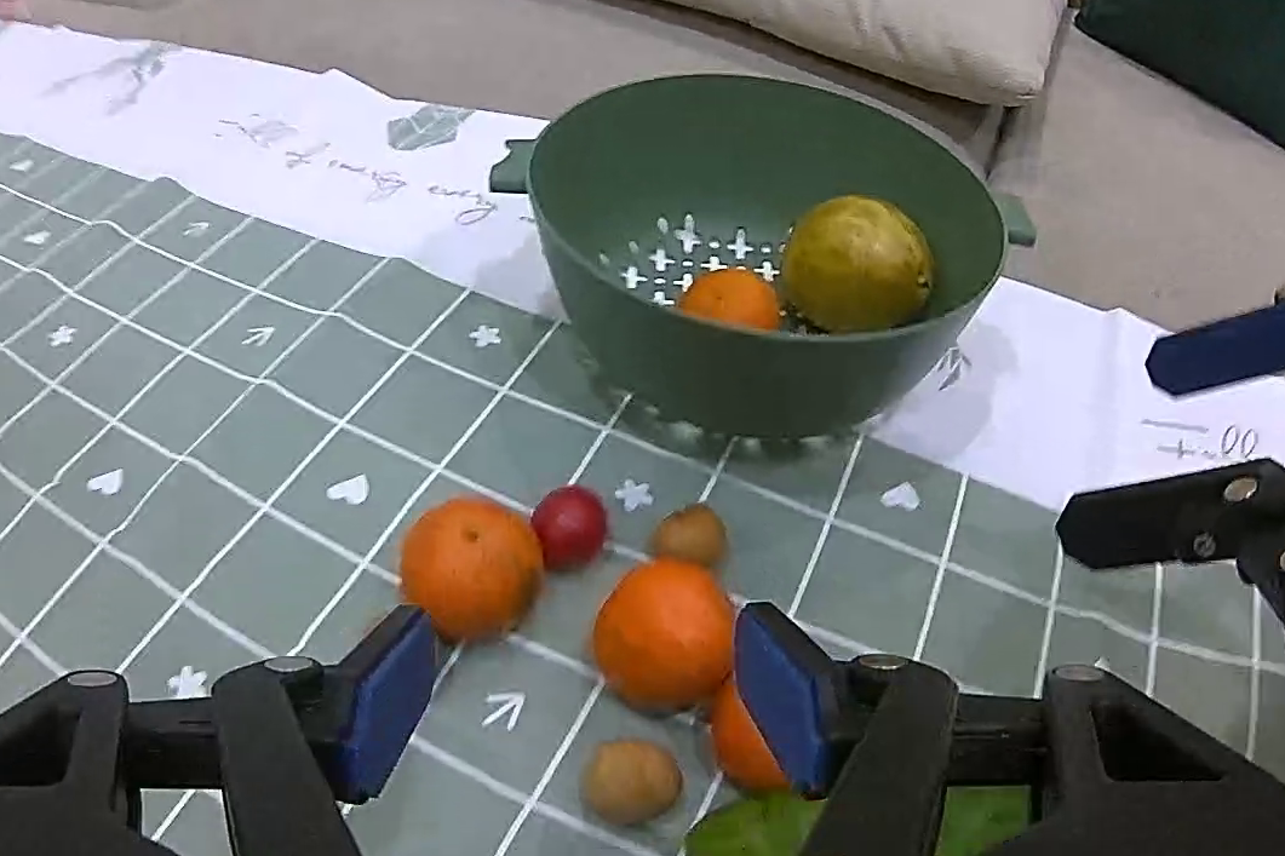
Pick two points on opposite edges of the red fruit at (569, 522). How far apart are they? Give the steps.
Real size ~ 2.7 cm
Opposite edges: (558, 490), (585, 563)
Size in the image = sqrt((585 - 558)**2 + (563 - 490)**2) = 78 px
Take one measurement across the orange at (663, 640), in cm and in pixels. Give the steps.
Real size ~ 4.6 cm
Opposite edges: (663, 558), (663, 711)
Size in the image = 711 - 558 = 153 px
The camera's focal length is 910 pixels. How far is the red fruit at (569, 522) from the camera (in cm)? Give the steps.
Distance = focal length * real size / size in the image = 910 * 2.7 / 78 = 31.5 cm
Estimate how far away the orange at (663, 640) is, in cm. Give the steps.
Distance = focal length * real size / size in the image = 910 * 4.6 / 153 = 27.4 cm
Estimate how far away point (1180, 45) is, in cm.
60.0
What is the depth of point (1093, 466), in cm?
35.2
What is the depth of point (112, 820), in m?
0.061
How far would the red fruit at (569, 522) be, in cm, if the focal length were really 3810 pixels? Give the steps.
Distance = focal length * real size / size in the image = 3810 * 2.7 / 78 = 131.9 cm
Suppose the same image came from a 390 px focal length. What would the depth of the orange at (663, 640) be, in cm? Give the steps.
Distance = focal length * real size / size in the image = 390 * 4.6 / 153 = 11.7 cm
